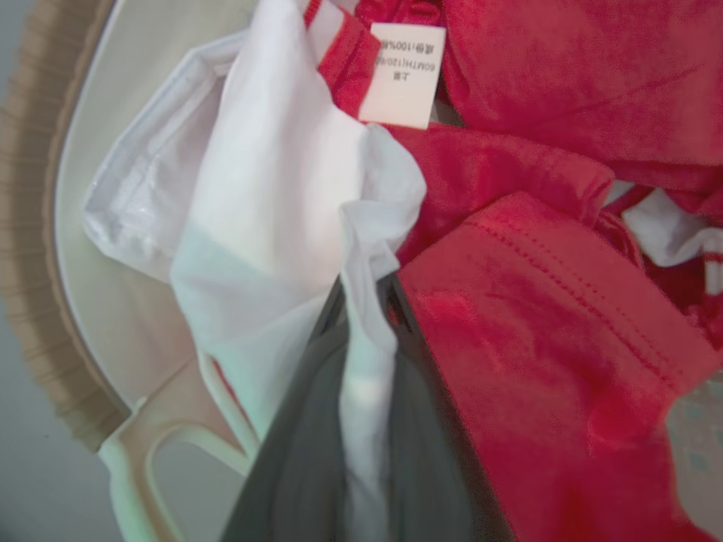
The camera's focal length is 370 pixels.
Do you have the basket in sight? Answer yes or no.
yes

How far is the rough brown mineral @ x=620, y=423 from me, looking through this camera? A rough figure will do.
no rough brown mineral visible

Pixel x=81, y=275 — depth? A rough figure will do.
0.11 m

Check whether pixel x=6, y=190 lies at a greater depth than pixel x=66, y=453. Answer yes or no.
no

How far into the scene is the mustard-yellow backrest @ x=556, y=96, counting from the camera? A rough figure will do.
not in frame

